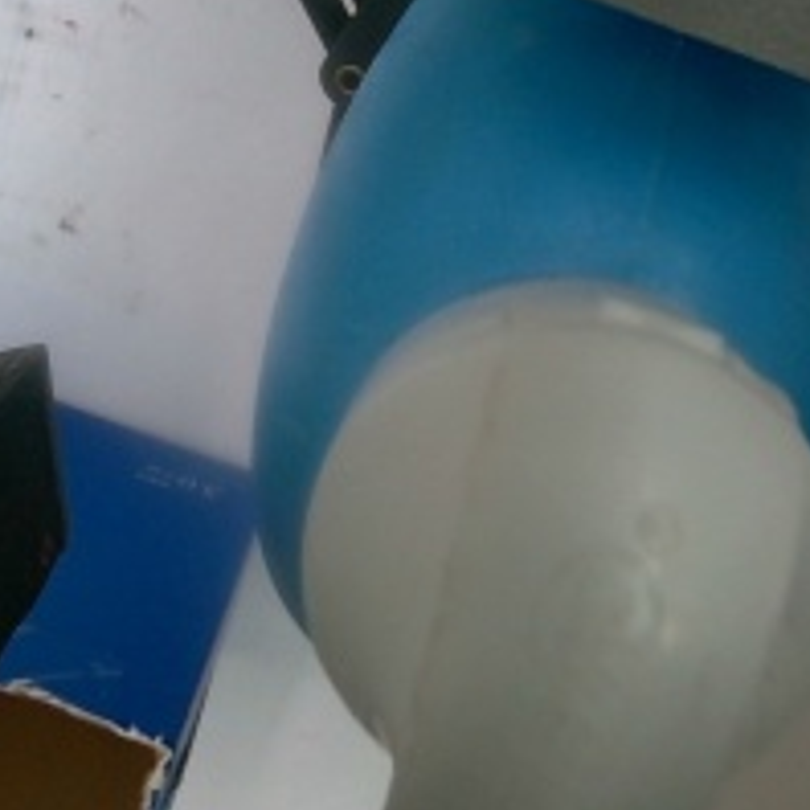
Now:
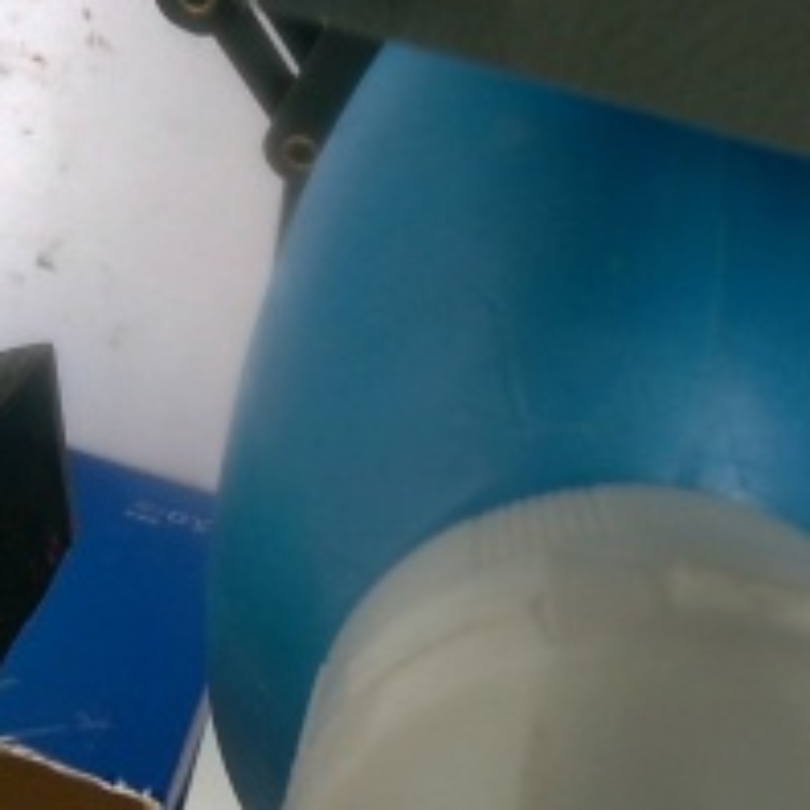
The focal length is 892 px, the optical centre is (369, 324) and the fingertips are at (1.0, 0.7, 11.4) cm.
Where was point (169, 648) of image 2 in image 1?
[179, 604]
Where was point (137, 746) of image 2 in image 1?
[147, 695]
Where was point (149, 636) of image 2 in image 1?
[159, 592]
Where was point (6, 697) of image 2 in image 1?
[25, 643]
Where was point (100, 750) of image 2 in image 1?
[113, 698]
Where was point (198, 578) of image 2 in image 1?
[206, 540]
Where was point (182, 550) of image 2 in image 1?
[189, 513]
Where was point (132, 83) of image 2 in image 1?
[163, 52]
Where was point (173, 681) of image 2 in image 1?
[183, 635]
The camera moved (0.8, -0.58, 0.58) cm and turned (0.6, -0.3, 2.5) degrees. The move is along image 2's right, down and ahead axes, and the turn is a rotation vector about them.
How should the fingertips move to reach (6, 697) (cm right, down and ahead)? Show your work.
Same point in image 1: (25, 643)
Lens distortion: small
Corrected for the turn = (25, 643) rotated by (-0.6, 0.3, -2.5) degrees = (43, 668)
Parallax in x = 43 − 6 = 37 px
Pixels from centre = 43 − 369 = -326 px
Depth = (focal length × move right − pixels from centre × move ahead) ÷ parallax = (892 × 0.8 − (-326) × 0.58) ÷ 37 = (713.6 − (-189.08)) ÷ 37 = 902.68 ÷ 37 = 24.4 cm
Right of the camera = (x − centre x) × depth ÷ focal length = (6 − 369) × 24.4 ÷ 892 = -9.9 cm
Down from the camera = (y − centre y) × depth ÷ focal length = (697 − 324) × 24.4 ÷ 892 = 10.2 cm
From the fingertips = (right, down, depth) − fingertips = (-9.9, 10.2, 24.4) − (1.0, 0.7, 11.4) = (-10.9, 9.5, 13.0) cm
Is that point where the fingertips would close? no
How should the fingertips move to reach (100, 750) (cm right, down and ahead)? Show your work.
Same point in image 1: (113, 698)
Lens distortion: small
Corrected for the turn = (113, 698) rotated by (-0.6, 0.3, -2.5) degrees = (134, 719)
Parallax in x = 134 − 100 = 34 px
Pixels from centre = 134 − 369 = -235 px
Depth = (focal length × move right − pixels from centre × move ahead) ÷ parallax = (892 × 0.8 − (-235) × 0.58) ÷ 34 = (713.6 − (-136.3)) ÷ 34 = 849.9 ÷ 34 = 25.0 cm
Right of the camera ≈ -7.6 cm
Down from the camera ≈ 12.1 cm
From the fingertips = (right, down, depth) − fingertips = (-7.6, 12.1, 25.0) − (1.0, 0.7, 11.4) = (-8.6, 11.4, 13.6) cm
Is that point where the fingertips would close? no
